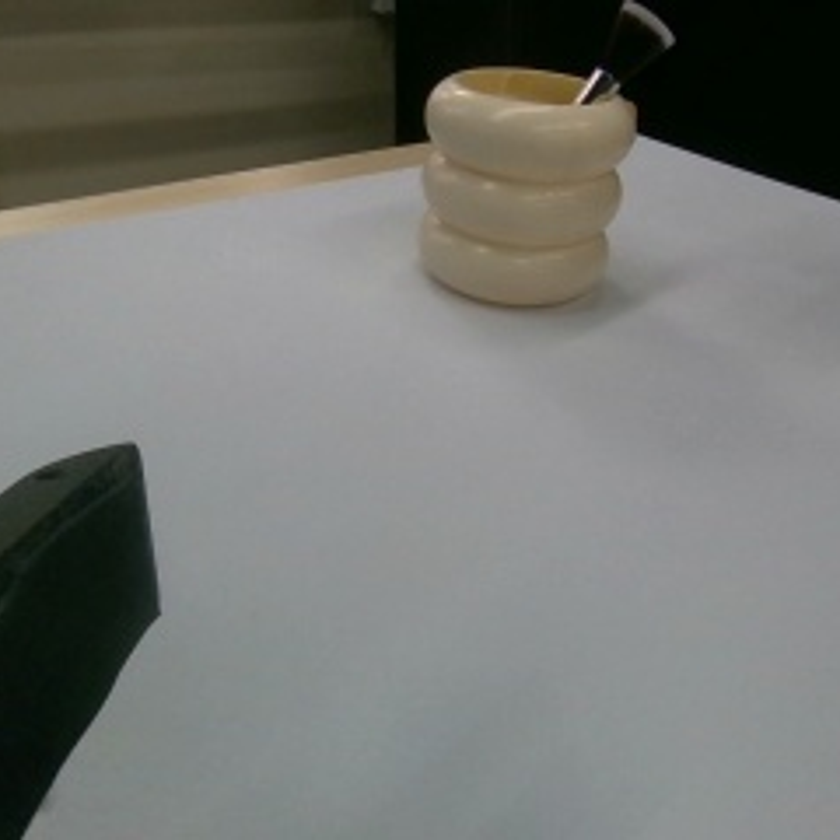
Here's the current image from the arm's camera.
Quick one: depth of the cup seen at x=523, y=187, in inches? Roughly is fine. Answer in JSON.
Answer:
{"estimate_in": 14}
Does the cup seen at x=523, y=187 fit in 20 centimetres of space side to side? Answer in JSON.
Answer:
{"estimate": true}
